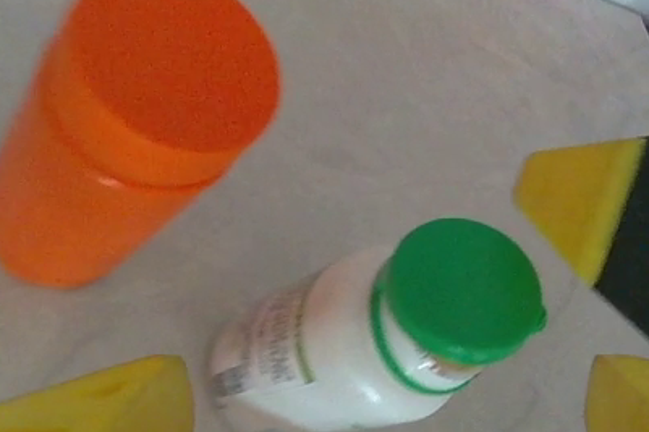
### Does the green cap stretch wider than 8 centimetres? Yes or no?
No.

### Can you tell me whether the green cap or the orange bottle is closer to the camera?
The orange bottle.

